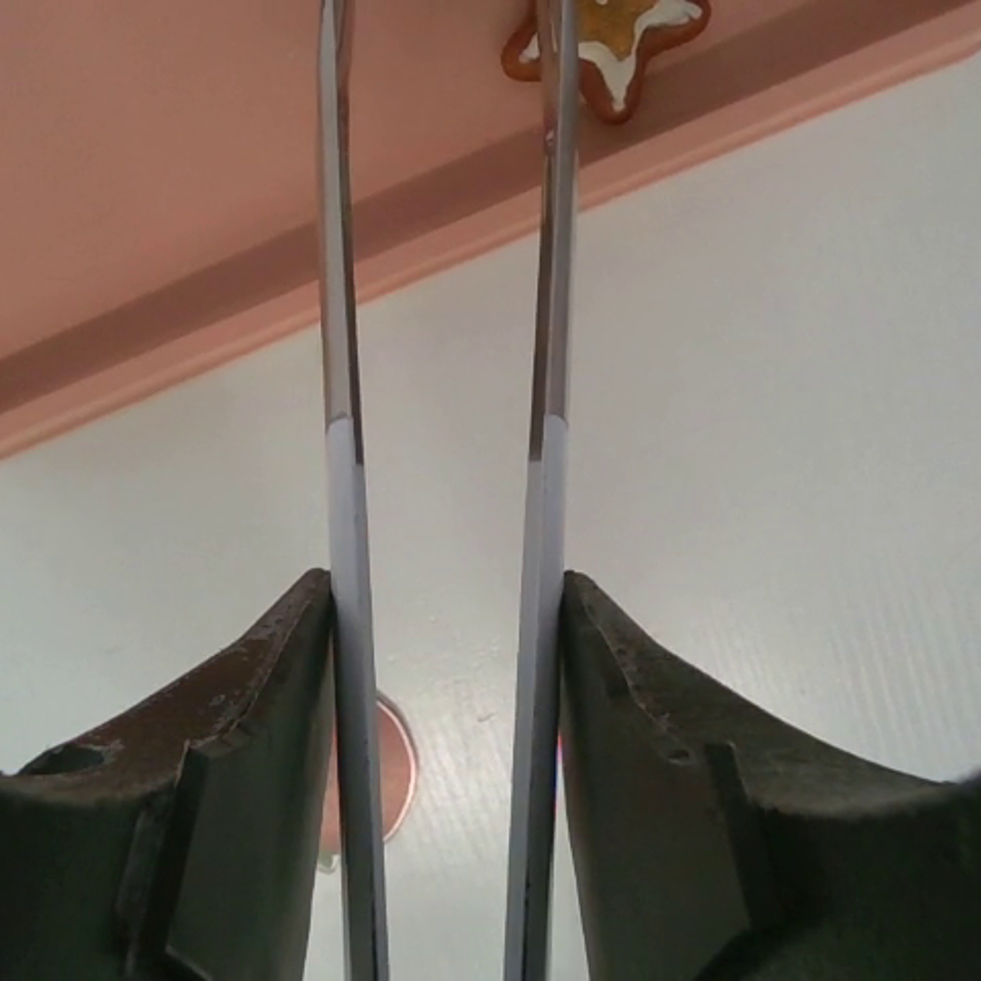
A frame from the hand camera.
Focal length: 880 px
- the star cookie at (610, 37) depth (from camera): 214 mm
- the pink tray at (56, 227) depth (from camera): 258 mm
- sideways alignment to the star cookie at (610, 37): 39 mm to the right
- sideways move to the pink tray at (56, 227): 117 mm to the left
